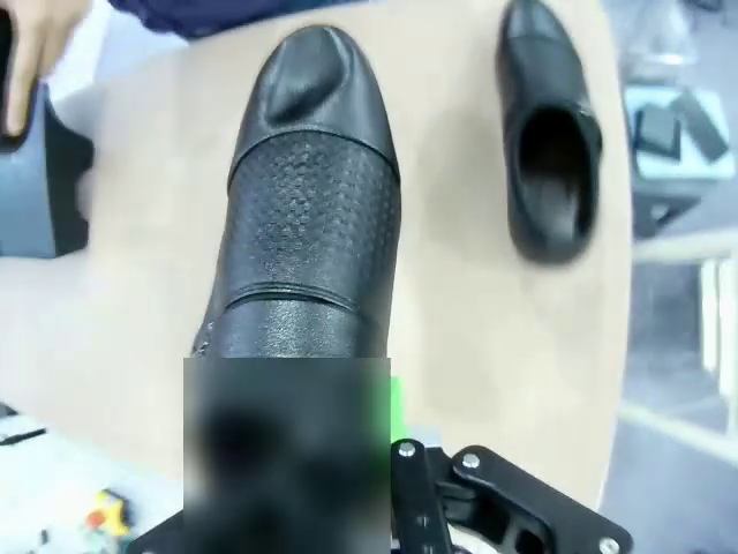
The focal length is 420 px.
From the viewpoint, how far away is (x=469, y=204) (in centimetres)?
37.3

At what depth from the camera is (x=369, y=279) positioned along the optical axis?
0.449 ft

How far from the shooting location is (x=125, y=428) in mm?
518

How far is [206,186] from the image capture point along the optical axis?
1.478 feet

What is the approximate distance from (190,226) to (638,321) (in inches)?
48.39

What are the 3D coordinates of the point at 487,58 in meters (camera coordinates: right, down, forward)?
(0.116, -0.221, 0.357)

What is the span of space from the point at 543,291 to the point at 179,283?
1.309ft

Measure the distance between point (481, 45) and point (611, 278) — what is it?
10.06 inches

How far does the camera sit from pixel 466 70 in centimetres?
36.4

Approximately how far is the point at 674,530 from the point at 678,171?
1.275 meters

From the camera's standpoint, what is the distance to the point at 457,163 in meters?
0.373

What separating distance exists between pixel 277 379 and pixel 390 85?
35.9 centimetres

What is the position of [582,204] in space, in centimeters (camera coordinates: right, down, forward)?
(15.6, -5.8, 27.4)

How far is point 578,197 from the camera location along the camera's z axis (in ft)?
0.909

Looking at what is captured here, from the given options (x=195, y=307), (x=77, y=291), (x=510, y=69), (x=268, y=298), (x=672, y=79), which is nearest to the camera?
(x=268, y=298)

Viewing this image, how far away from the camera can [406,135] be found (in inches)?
15.15

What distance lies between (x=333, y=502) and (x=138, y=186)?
52.1 centimetres

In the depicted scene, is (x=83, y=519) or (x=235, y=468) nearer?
(x=235, y=468)

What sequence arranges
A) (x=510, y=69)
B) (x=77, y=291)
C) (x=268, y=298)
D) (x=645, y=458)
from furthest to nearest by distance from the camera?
(x=645, y=458) → (x=77, y=291) → (x=510, y=69) → (x=268, y=298)

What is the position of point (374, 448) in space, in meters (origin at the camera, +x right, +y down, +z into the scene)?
(0.002, 0.041, 0.102)

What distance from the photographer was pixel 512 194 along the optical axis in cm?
28.8

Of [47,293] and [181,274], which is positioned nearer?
[181,274]

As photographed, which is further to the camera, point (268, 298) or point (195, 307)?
point (195, 307)
